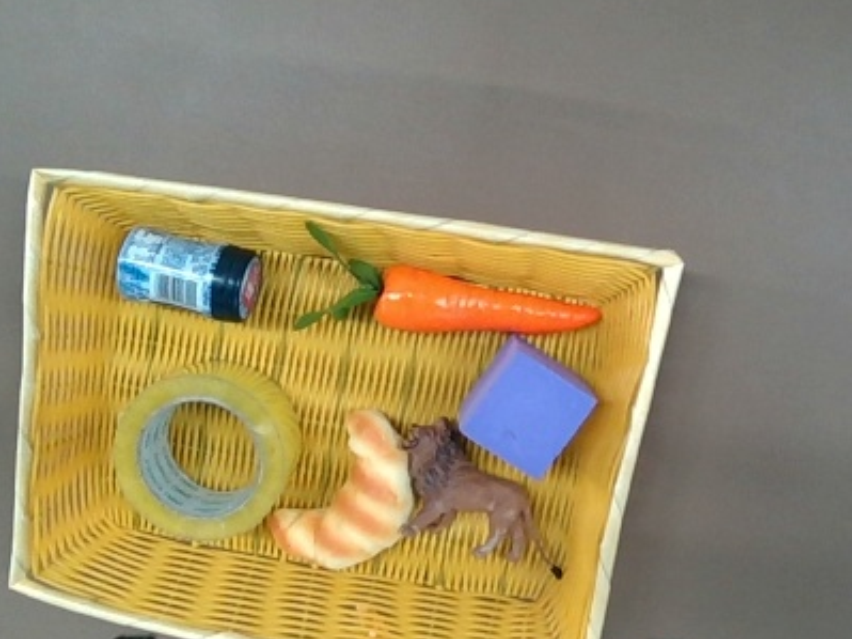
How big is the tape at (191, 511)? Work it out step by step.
Physical span: about 11.7 cm
Edge pixels: (118, 472), (300, 439)
Span in pixels = sqrt((300 - 118)^2 + (472 - 439)^2) = 185 px
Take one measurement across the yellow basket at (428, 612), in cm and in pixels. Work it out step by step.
Physical span: about 38.1 cm
Edge pixels: (23, 392), (630, 478)
Span in pixels = sqrt((630 - 23)^2 + (478 - 392)^2) = 613 px
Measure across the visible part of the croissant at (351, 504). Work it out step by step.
Physical span: about 10.4 cm
Edge pixels: (308, 561), (400, 440)
Span in pixels = sqrt((400 - 308)^2 + (561 - 440)^2) = 152 px
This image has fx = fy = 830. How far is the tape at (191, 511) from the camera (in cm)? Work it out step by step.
Depth = focal length * physical span / span in pixels = 830 * 11.7 / 185 = 52.5 cm
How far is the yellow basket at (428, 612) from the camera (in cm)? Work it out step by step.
Depth = focal length * physical span / span in pixels = 830 * 38.1 / 613 = 51.6 cm
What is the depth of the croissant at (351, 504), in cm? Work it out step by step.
Depth = focal length * physical span / span in pixels = 830 * 10.4 / 152 = 56.8 cm
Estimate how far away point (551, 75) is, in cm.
52.6
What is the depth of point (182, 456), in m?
0.58
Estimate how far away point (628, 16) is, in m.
0.52
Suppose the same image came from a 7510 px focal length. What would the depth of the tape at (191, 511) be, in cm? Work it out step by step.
Depth = focal length * physical span / span in pixels = 7510 * 11.7 / 185 = 475.0 cm
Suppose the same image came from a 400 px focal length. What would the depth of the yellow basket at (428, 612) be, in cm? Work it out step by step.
Depth = focal length * physical span / span in pixels = 400 * 38.1 / 613 = 24.9 cm
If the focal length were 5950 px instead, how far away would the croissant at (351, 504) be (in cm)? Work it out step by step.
Depth = focal length * physical span / span in pixels = 5950 * 10.4 / 152 = 407.1 cm
